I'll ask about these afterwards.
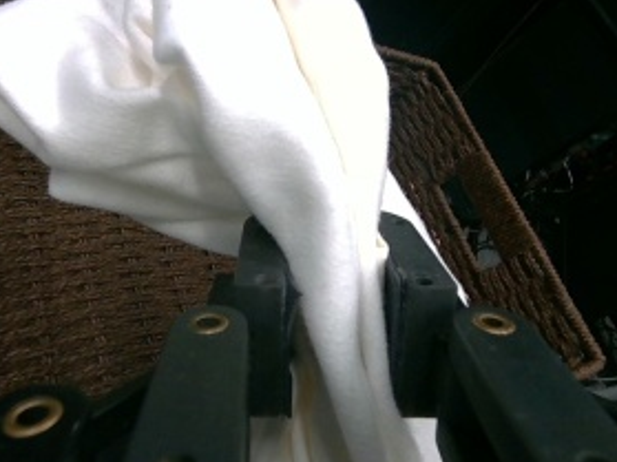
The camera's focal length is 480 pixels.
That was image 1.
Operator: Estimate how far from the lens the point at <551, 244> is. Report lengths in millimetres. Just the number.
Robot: 1726
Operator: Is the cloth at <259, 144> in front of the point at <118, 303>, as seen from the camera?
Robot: Yep.
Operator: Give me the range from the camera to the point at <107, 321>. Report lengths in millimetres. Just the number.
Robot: 269
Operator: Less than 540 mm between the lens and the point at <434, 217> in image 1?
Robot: Yep.
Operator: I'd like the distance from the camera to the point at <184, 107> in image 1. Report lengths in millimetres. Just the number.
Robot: 85
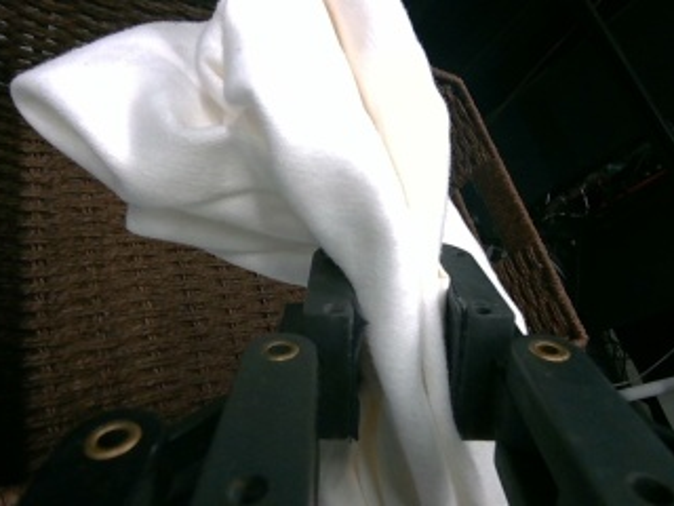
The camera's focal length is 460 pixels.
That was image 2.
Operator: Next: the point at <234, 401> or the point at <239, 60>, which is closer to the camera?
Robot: point at <234, 401>
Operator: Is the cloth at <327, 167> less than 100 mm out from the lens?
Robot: Yep.
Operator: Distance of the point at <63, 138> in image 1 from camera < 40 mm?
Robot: Nope.
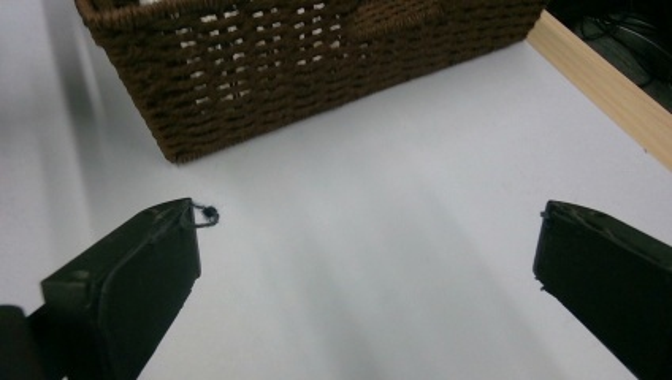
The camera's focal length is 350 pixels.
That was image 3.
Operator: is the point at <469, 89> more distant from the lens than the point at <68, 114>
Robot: Yep.
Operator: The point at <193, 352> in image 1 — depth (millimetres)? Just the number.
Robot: 63
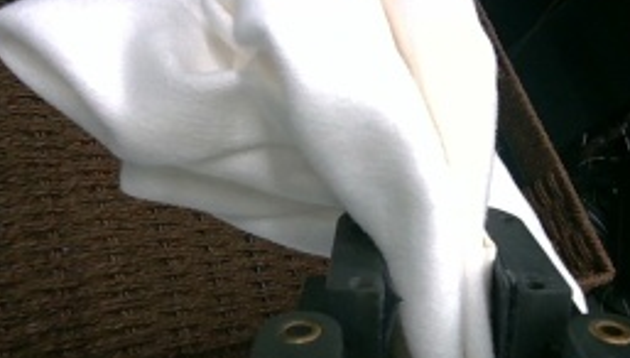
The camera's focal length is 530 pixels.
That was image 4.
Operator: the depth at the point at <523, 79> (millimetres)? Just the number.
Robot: 1443
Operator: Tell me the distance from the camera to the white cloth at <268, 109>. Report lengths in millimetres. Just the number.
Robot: 91
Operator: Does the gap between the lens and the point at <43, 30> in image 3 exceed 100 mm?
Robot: Yep.
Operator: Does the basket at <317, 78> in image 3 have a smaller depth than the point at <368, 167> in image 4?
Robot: Nope.
